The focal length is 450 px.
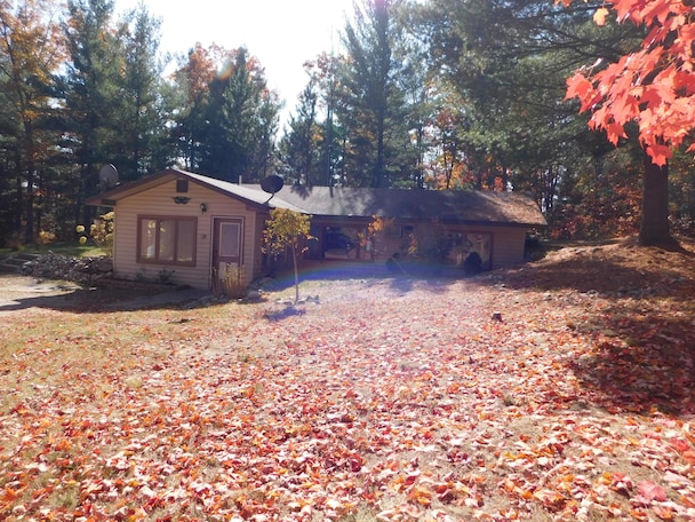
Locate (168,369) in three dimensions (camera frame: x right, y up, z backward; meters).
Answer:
(-2.61, -1.58, -6.52)

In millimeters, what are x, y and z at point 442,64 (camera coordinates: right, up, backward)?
(2805, 5763, -13172)

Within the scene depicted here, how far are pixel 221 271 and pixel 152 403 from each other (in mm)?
9702

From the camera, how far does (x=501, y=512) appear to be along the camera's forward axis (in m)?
2.79

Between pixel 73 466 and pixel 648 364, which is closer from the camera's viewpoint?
pixel 73 466

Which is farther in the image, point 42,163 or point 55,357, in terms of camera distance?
point 42,163

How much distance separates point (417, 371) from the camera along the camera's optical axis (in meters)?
5.83

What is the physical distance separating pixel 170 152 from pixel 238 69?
763 cm

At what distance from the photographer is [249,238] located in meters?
14.8

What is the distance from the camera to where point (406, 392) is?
5.07 metres

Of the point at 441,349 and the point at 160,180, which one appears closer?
the point at 441,349

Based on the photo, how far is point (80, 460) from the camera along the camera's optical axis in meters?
3.80

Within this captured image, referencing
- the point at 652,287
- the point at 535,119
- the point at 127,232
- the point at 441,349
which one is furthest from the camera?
the point at 127,232

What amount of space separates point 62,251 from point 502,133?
20.9 m

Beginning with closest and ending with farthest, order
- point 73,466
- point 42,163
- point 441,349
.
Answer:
point 73,466 → point 441,349 → point 42,163

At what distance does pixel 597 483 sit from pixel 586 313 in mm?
5562

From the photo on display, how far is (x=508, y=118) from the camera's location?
13482 millimetres

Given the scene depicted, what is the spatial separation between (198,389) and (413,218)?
13864mm

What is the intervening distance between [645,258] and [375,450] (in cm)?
1128

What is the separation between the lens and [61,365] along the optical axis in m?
6.53

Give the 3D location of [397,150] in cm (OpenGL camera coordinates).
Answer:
(336, 745, -3026)

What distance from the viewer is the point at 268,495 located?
126 inches

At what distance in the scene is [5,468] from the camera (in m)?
3.71
